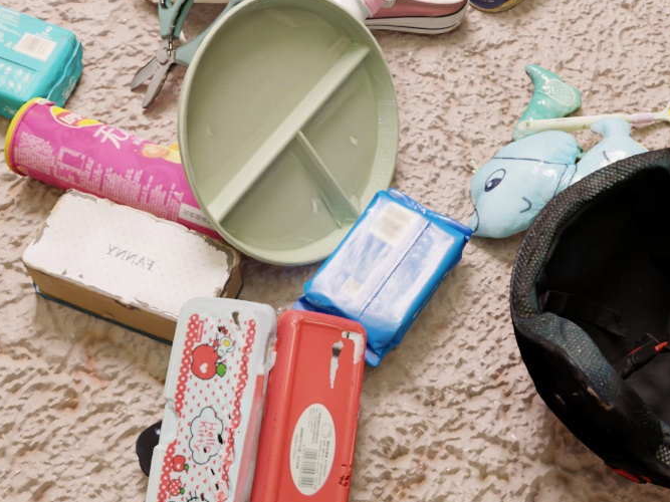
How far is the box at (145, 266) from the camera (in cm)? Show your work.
Edge pixels: (43, 224), (237, 297)
Actual span across the line of sight ≈ 17.4 cm
Apparent span = sqrt((237 - 43)^2 + (297 - 224)^2) = 207 px
Focal length ≈ 920 px
Depth = focal length * actual span / apparent span = 920 * 17.4 / 207 = 77.3 cm
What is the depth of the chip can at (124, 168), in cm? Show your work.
Edge pixels: (5, 161), (219, 236)
Actual span across the line of sight ≈ 20.0 cm
Apparent span = sqrt((219 - 5)^2 + (236 - 161)^2) = 227 px
Depth = focal length * actual span / apparent span = 920 * 20.0 / 227 = 81.1 cm
